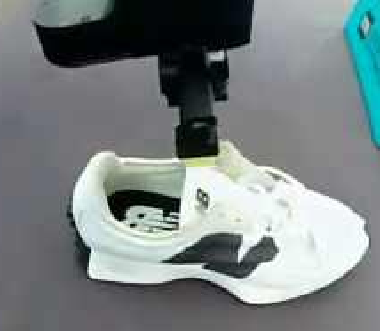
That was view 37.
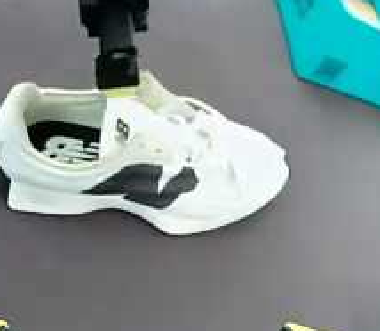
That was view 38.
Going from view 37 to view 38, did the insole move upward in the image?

yes

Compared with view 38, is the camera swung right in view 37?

no

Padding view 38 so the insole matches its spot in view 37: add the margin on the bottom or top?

top

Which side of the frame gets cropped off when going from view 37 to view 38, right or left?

left

